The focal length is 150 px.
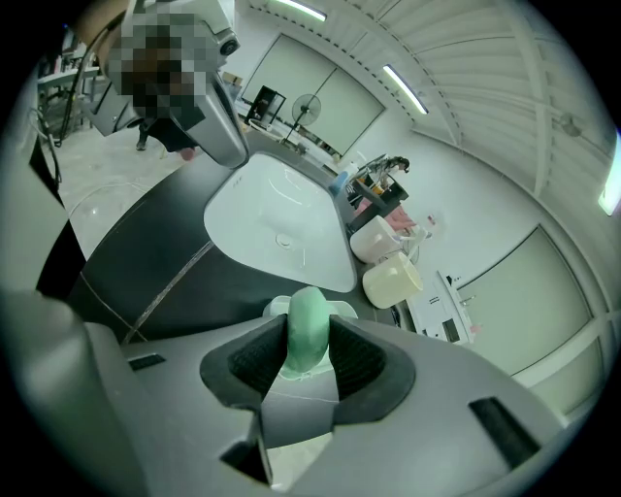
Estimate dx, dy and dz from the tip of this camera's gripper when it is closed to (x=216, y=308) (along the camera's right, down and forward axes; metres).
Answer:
(-0.082, 0.007, 0.013)

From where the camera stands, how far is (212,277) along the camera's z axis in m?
0.13

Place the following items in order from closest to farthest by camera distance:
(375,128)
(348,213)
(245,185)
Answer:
1. (245,185)
2. (348,213)
3. (375,128)

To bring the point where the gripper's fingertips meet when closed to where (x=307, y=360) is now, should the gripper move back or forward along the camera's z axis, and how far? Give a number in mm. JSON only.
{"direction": "back", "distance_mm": 22}

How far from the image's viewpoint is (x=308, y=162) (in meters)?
0.61

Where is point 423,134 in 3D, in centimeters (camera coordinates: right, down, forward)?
(304.4, -296.7, 278.3)

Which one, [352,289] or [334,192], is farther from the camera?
[334,192]

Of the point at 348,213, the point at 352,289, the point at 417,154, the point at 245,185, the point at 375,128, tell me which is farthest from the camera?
the point at 375,128

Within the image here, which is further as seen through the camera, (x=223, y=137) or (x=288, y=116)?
(x=288, y=116)

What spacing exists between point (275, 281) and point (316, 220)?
0.33 m

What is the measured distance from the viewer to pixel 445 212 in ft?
6.73

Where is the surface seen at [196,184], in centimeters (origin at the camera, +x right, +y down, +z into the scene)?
(-18.0, -9.4, 18.8)

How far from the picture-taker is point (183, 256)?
125 mm

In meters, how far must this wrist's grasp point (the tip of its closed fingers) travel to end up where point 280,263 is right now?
0.29

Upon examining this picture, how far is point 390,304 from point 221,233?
31.1 centimetres

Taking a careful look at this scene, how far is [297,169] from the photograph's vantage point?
1.647 ft

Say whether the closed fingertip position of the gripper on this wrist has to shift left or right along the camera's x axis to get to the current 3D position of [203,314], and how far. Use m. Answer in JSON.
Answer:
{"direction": "left", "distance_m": 0.090}

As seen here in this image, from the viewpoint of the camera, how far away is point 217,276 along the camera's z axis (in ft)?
0.45

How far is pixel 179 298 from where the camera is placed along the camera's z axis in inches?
4.00

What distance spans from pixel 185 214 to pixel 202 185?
2.75 inches

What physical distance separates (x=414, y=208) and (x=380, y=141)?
2.44 m

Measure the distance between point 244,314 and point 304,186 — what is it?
464mm

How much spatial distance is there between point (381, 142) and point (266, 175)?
15.572ft

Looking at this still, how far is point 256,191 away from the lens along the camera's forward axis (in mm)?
371

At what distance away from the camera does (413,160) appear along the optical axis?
9.594 feet

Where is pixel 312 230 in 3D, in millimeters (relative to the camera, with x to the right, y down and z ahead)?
(8, -46, 469)

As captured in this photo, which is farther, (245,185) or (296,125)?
(296,125)
